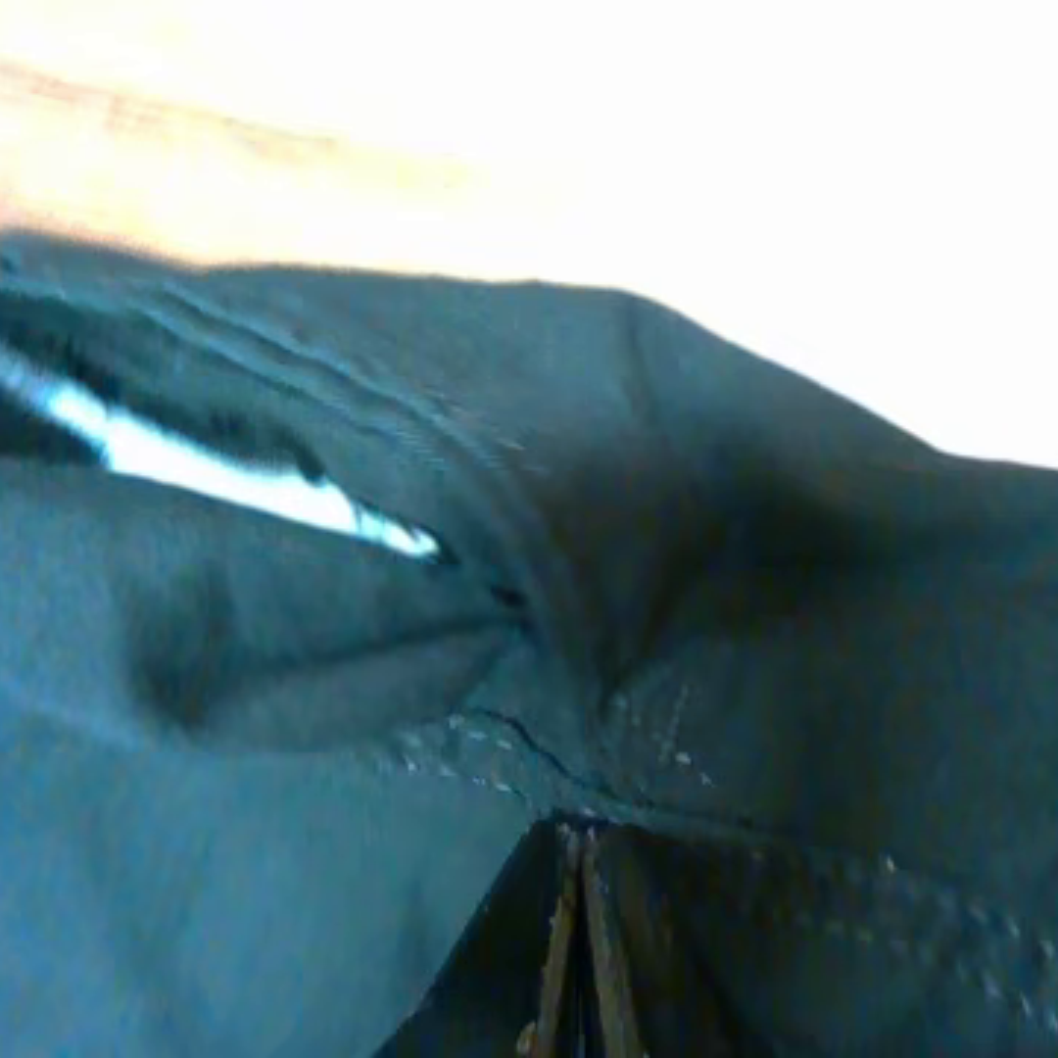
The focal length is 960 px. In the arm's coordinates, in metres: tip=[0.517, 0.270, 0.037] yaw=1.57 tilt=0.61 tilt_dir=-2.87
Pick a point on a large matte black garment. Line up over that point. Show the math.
Large matte black garment: pixel (119, 750)
Spot straight below the gripper: (628, 819)
Error right in the picture ≈ -0.084 m
Error up in the picture ≈ 0.007 m
Picture right, in the arm's axes = (cos(yaw), sin(yaw)) = (cos(1.57), sin(1.57)) = (0.001, 1.000)
Picture up, in the arm's axes = (-sin(yaw), cos(yaw)) = (-1.000, 0.001)
Move = error right × picture right + error up × picture up = -0.084 × (0.001, 1.000) + 0.007 × (-1.000, 0.001) = (-0.007, -0.084) m
Target = tip + move = (0.517, 0.270) + (-0.007, -0.084) = (0.510, 0.186) m
Length of the move = √((-0.007)² + (-0.084)²) = 0.084 m
Lined up before the move (within 0.02 m)? 0.084 ≥ 0.02, so no
